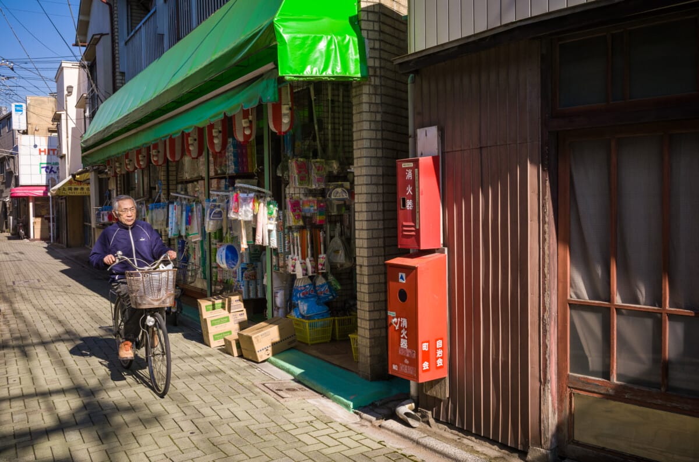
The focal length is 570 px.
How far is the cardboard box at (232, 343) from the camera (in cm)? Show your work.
Endpoints: (229, 335), (235, 357)
Physical size ≈ 31.7 cm
Apparent size = √((235 − 229)² + (357 − 335)²) = 23 px
Depth = focal length × physical size ÷ apparent size = 570 × 31.7 ÷ 23 = 785.6 cm
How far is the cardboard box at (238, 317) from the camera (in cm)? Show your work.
Endpoints: (236, 310), (241, 330)
Physical size ≈ 31.2 cm
Apparent size = √((241 − 236)² + (330 − 310)²) = 21 px
Depth = focal length × physical size ÷ apparent size = 570 × 31.2 ÷ 21 = 846.9 cm
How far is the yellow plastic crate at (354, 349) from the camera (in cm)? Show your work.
Endpoints: (352, 332), (358, 361)
Physical size ≈ 36.2 cm
Apparent size = √((358 − 352)² + (361 − 332)²) = 30 px
Depth = focal length × physical size ÷ apparent size = 570 × 36.2 ÷ 30 = 687.8 cm
